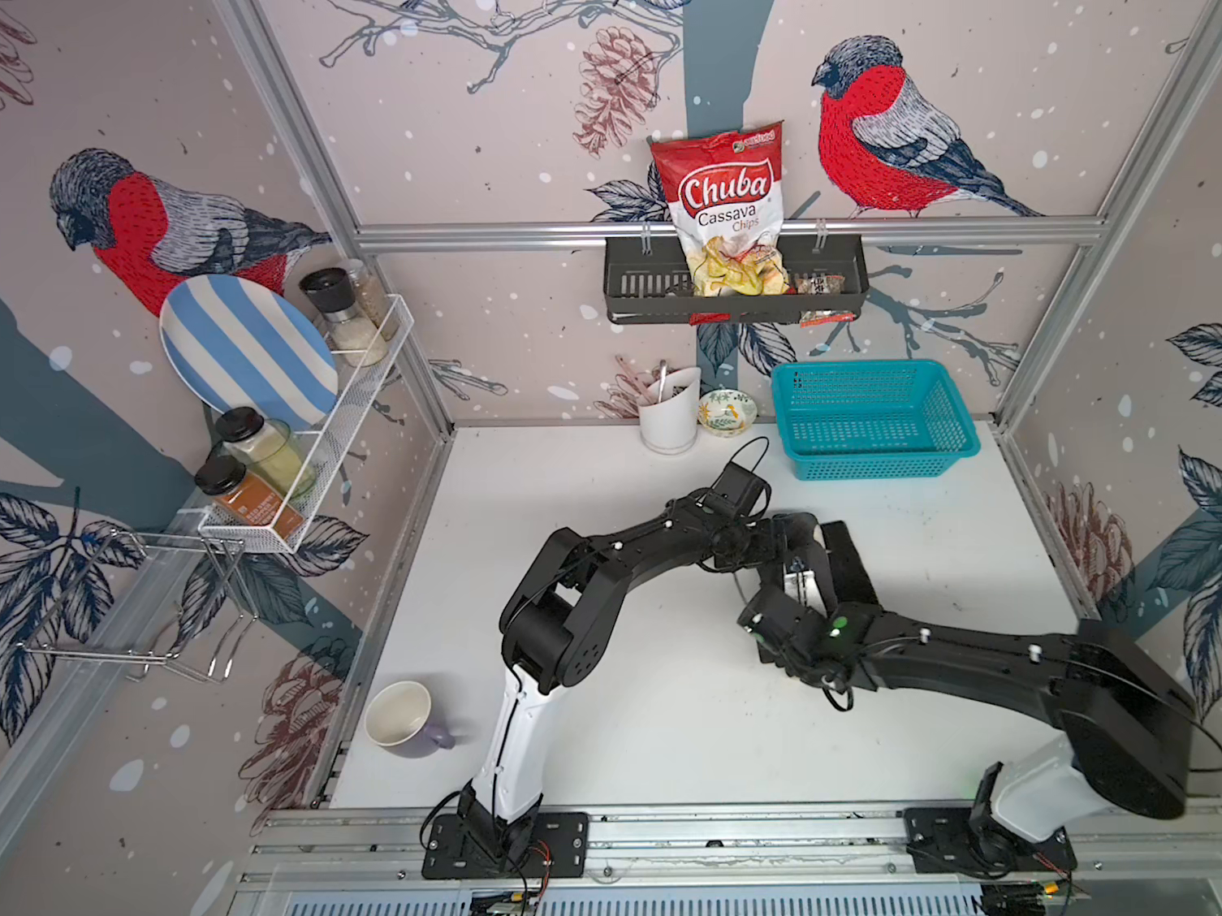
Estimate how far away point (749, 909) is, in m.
0.709
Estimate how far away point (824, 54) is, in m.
0.799
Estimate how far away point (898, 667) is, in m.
0.559
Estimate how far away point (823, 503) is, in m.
1.101
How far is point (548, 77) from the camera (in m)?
0.810
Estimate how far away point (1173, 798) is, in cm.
42.6
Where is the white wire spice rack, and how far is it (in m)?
(271, 502), 0.644 m
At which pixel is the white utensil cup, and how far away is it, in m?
(670, 426), 1.130 m
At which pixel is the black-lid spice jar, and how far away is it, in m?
(330, 293), 0.799 m
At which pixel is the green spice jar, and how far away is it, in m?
(267, 447), 0.658 m
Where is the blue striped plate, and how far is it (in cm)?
(230, 343), 71.1 cm
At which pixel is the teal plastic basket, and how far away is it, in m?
(837, 419), 1.237 m
